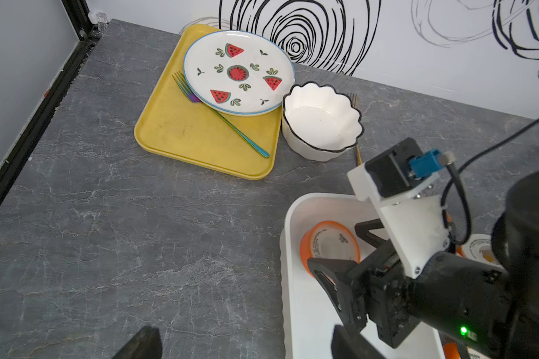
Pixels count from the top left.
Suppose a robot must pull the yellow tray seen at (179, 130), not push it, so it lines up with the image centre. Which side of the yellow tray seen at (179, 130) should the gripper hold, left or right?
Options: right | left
right
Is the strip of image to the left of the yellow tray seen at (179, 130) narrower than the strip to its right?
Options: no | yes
yes
